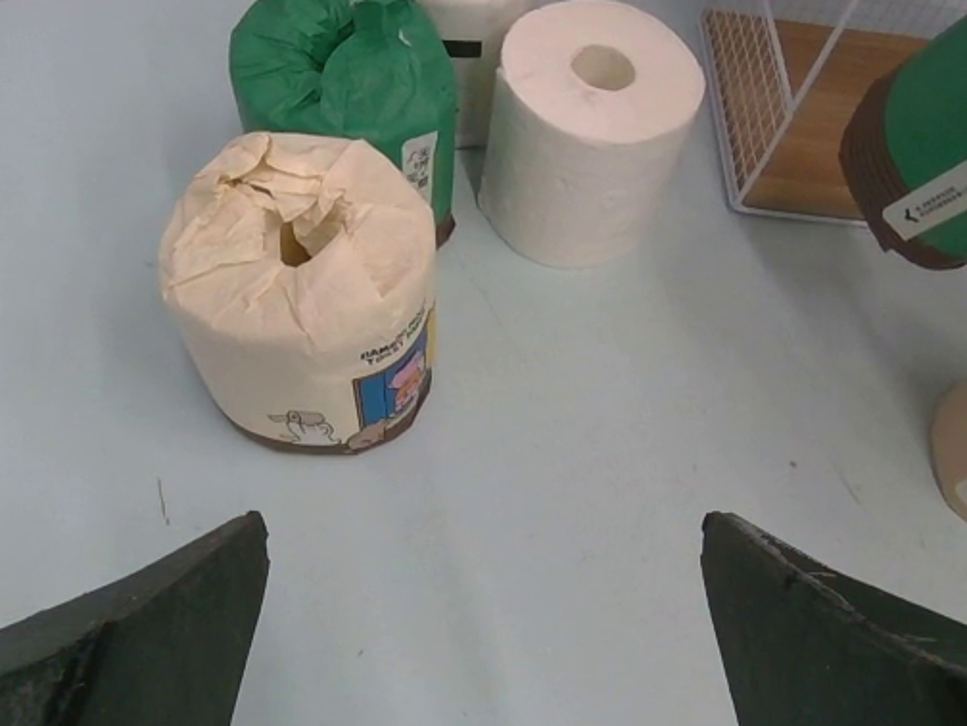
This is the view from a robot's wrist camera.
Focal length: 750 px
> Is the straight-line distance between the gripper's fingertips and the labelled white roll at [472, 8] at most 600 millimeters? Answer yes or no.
yes
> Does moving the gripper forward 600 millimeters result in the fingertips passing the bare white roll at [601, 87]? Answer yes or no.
yes
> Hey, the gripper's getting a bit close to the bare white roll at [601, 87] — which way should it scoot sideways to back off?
left
